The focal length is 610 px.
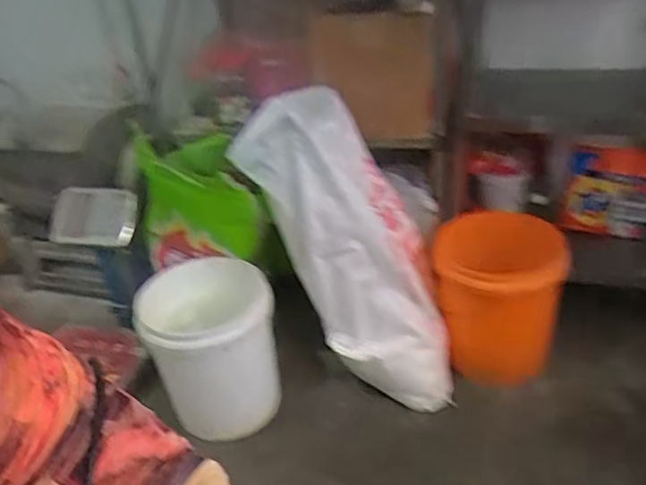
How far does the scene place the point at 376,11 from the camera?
108.3 centimetres

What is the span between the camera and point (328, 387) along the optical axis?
1.63m

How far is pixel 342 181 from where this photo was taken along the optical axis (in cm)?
131.6

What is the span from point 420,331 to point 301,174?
1.622 feet

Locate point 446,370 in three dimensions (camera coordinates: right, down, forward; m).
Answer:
(0.308, 0.317, 1.519)

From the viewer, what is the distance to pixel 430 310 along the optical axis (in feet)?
4.91

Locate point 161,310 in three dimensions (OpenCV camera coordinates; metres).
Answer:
(-0.423, 0.177, 1.604)

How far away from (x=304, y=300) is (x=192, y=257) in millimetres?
293

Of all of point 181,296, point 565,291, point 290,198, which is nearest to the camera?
point 290,198

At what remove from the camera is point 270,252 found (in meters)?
1.50

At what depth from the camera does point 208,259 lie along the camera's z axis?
147.3 cm

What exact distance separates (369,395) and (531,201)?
0.98 meters

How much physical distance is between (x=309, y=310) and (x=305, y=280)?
9.4 centimetres

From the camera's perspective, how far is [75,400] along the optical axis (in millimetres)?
353

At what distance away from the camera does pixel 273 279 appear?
1.53 metres

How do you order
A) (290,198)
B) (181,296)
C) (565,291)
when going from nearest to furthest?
(290,198), (181,296), (565,291)

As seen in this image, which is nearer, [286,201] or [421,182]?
[286,201]

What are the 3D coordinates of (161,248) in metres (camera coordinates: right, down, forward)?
(-0.410, 0.015, 1.554)

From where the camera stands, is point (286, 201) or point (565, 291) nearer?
point (286, 201)

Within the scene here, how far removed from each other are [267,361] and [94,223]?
0.59 meters

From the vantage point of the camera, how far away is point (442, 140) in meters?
1.42

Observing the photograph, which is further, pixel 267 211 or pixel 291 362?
pixel 291 362

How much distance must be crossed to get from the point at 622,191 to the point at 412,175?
695 millimetres
